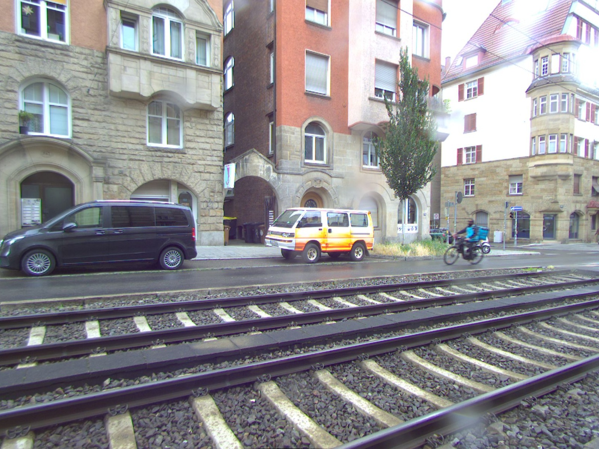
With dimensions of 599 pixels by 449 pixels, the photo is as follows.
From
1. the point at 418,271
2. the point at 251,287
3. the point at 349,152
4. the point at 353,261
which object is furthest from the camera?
the point at 349,152

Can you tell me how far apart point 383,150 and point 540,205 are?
23.5 m

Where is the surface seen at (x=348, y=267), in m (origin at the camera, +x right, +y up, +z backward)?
(1.56, -1.32, -11.87)

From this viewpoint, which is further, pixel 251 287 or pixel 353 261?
pixel 353 261

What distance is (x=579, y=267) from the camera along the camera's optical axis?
13.5 meters

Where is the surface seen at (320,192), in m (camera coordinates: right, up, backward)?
(1.11, 1.65, -19.57)

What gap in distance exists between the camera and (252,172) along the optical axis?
17.0 metres

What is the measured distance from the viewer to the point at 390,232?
72.1 feet

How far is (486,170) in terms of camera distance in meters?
37.2

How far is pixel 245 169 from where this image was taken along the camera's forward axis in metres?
16.8

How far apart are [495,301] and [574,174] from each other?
3574cm

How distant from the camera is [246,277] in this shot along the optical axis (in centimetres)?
913

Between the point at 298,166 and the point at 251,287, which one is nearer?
the point at 251,287

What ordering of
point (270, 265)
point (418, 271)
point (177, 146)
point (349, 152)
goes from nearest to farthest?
point (418, 271) < point (270, 265) < point (177, 146) < point (349, 152)

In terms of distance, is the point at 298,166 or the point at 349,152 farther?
the point at 349,152

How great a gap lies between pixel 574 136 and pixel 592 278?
30390mm

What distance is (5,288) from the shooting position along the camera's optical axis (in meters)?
6.95

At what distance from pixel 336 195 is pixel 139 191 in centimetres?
978

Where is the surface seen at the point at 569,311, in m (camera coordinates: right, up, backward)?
(5.04, -1.57, -7.00)

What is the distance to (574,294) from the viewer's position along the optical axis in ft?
28.0

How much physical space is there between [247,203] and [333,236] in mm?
8551

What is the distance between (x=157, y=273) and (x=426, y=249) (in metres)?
11.9

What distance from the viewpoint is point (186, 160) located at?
15366 millimetres
